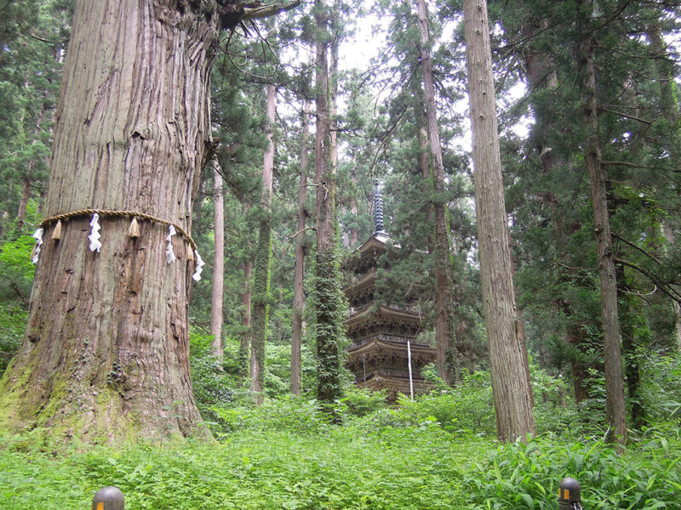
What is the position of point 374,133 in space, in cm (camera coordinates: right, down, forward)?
(143, -506, 1991)

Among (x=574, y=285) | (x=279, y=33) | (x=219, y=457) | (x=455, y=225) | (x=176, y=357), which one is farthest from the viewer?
(x=455, y=225)

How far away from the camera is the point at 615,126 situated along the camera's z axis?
21.9 feet

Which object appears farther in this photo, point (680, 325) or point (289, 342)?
point (289, 342)

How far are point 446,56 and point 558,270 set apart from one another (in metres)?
12.3

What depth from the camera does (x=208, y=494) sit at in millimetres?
2998

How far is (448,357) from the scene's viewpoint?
14.9 m

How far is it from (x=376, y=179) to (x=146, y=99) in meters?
28.5

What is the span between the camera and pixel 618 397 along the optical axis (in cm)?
536

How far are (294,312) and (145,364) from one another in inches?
454

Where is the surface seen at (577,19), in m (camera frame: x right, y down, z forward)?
(3.38, -3.35, 6.84)

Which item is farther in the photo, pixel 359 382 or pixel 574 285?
pixel 359 382

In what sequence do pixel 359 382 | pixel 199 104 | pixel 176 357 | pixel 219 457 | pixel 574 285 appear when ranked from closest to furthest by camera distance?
pixel 219 457 < pixel 176 357 < pixel 199 104 < pixel 574 285 < pixel 359 382

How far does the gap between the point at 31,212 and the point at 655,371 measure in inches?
756

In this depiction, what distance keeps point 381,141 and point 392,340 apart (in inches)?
363

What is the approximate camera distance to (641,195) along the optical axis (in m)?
7.17

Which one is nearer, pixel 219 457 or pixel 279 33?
pixel 219 457

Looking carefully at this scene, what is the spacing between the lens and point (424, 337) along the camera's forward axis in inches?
943

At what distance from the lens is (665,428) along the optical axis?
17.0 ft

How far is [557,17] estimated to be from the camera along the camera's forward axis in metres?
6.86

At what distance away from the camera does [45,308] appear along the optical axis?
402 cm

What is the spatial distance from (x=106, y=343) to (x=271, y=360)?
19723 millimetres

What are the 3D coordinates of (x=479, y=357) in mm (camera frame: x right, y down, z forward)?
(5391, 3973, 18609)
